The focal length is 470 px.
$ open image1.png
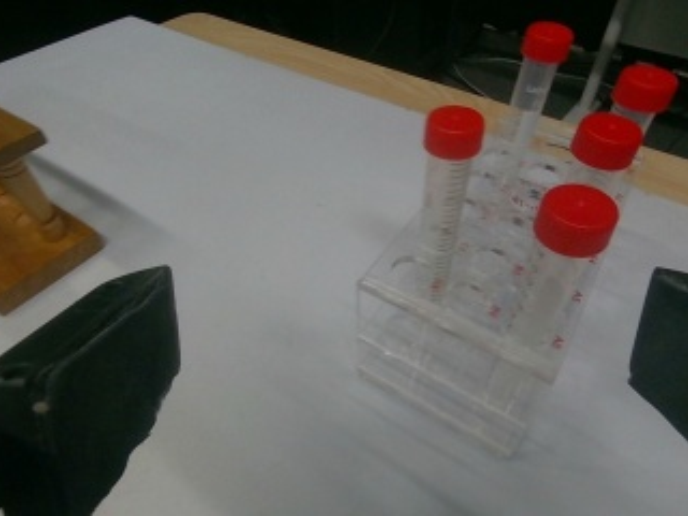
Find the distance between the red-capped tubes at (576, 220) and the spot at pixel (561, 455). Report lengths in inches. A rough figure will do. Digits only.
5

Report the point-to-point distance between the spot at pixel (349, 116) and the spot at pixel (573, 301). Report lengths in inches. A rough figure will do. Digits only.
11

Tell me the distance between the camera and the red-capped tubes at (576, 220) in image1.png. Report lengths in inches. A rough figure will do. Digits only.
5

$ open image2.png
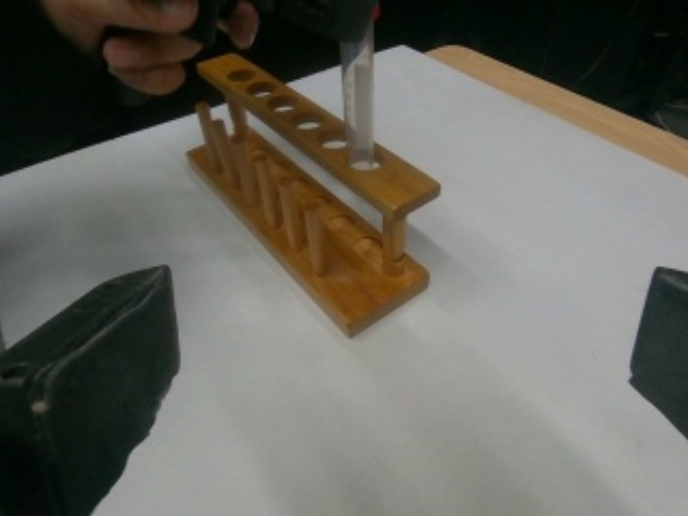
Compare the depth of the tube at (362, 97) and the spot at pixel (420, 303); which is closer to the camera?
tube at (362, 97)

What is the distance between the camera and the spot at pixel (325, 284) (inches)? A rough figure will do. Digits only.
12

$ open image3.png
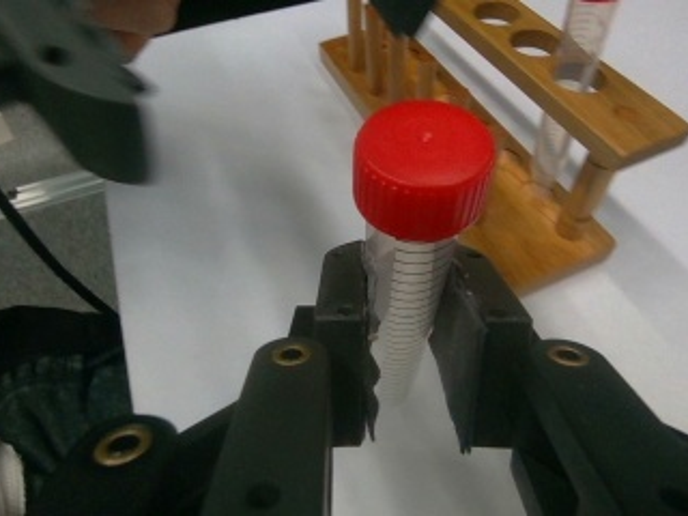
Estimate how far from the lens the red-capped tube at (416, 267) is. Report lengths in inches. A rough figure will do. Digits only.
3

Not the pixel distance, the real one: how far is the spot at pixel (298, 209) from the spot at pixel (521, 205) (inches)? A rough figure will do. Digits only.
5

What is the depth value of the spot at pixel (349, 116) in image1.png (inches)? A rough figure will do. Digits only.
16

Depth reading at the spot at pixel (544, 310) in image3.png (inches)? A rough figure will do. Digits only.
9

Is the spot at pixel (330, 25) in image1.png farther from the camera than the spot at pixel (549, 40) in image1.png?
Yes.

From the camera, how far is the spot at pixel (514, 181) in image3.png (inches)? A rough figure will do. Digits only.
10

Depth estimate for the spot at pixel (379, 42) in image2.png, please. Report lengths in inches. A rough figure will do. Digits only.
56

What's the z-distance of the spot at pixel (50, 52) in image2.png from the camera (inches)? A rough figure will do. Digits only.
10

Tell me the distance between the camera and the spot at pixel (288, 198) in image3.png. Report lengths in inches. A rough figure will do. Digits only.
11

